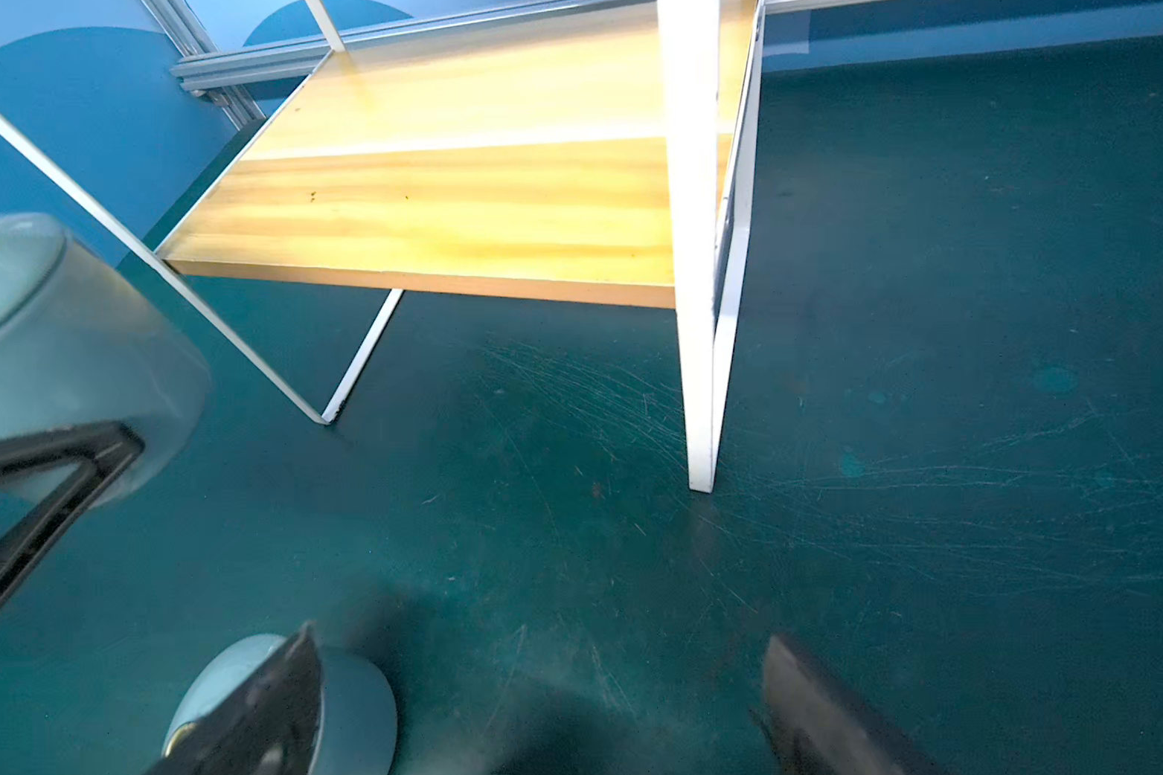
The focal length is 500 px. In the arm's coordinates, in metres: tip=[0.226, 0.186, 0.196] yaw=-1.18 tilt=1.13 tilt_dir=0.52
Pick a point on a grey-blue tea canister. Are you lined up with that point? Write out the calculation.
Grey-blue tea canister: pixel (13, 327)
Where the gripper would land if lowered straight down: (636, 751)
Error right in the picture ≈ -0.160 m
Error up in the picture ≈ 0.092 m
Picture right, in the arm's axes = (cos(yaw), sin(yaw)) = (cos(-1.18), sin(-1.18)) = (0.381, -0.925)
Picture up, in the arm's axes = (-sin(yaw), cos(yaw)) = (0.925, 0.381)
Move = error right × picture right + error up × picture up = -0.160 × (0.381, -0.925) + 0.092 × (0.925, 0.381) = (0.024, 0.183) m
Goal = tip + move = (0.226, 0.186) + (0.024, 0.183) = (0.250, 0.369) m
Length of the move = √(0.024² + 0.183²) = 0.185 m
Lined up (within 0.02 m)? 0.185 ≥ 0.02, so no
